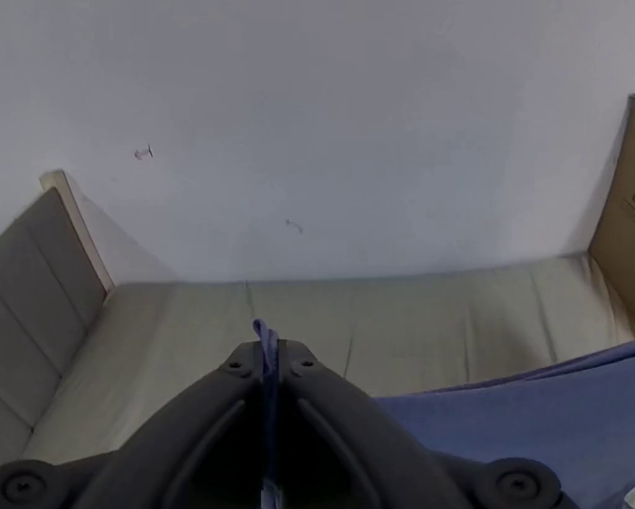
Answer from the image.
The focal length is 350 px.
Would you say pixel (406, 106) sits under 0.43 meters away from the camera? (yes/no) no
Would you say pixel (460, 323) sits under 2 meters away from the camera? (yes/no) yes
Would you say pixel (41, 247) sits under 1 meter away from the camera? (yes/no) yes
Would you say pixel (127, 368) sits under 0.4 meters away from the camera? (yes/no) no
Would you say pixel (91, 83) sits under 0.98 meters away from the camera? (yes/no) yes
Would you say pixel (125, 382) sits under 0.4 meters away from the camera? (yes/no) no
